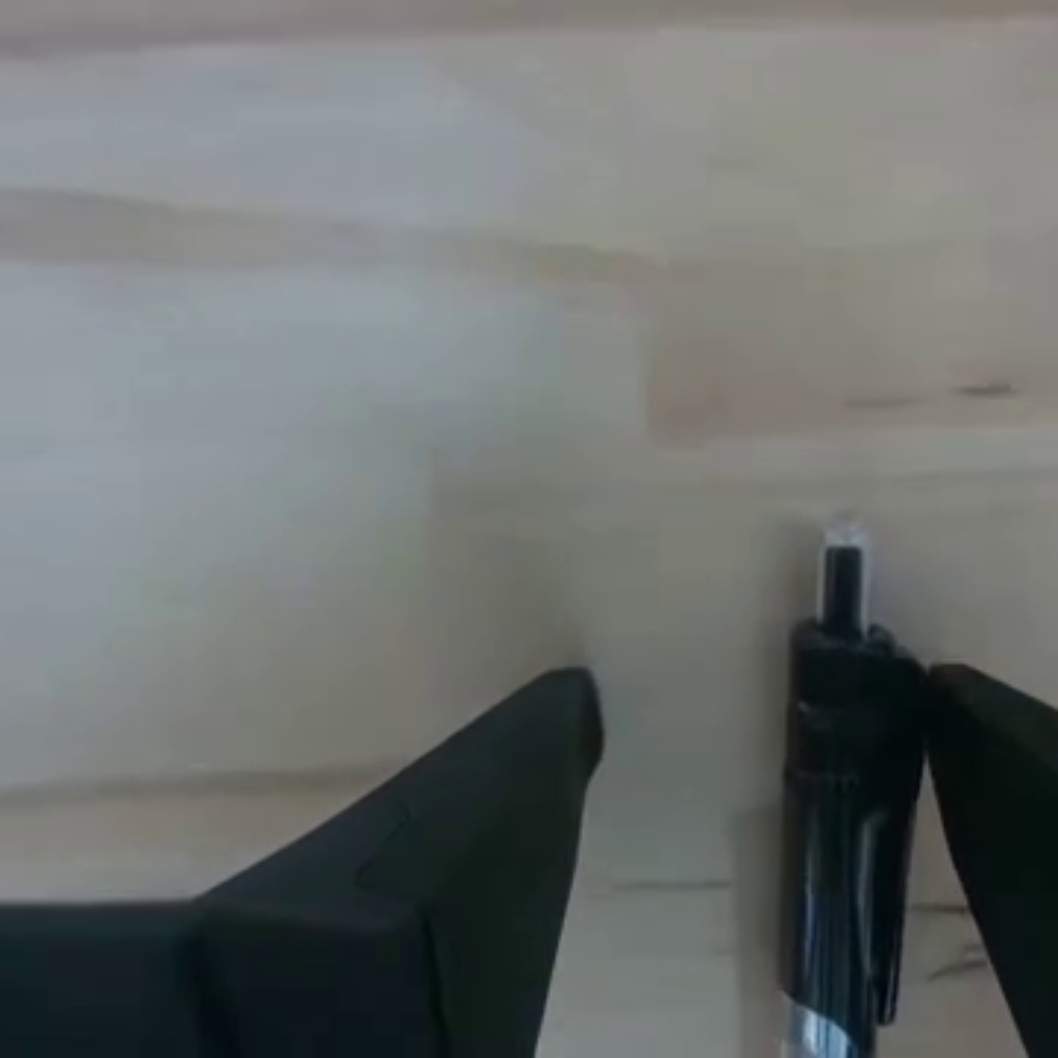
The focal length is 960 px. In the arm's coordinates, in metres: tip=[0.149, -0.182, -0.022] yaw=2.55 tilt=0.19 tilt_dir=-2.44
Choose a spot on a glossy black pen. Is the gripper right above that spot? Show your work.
Glossy black pen: at (850, 794)
Going straight down, the gripper lands at: (752, 697)
Gap right in the picture ≈ 0.009 m
Gap up in the picture ≈ -0.007 m
Picture right, in the arm's axes = (cos(yaw), sin(yaw)) = (cos(2.55), sin(2.55)) = (-0.830, 0.558)
Picture up, in the arm's axes = (-sin(yaw), cos(yaw)) = (-0.558, -0.830)
Move = gap right × picture right + gap up × picture up = 0.009 × (-0.830, 0.558) + (-0.007) × (-0.558, -0.830) = (-0.004, 0.011) m
New position = tip + move = (0.149, -0.182) + (-0.004, 0.011) = (0.145, -0.171) m
Distance to move = √((-0.004)² + 0.011²) = 0.012 m
Lined up (within 0.02 m)? 0.012 < 0.02, so yes
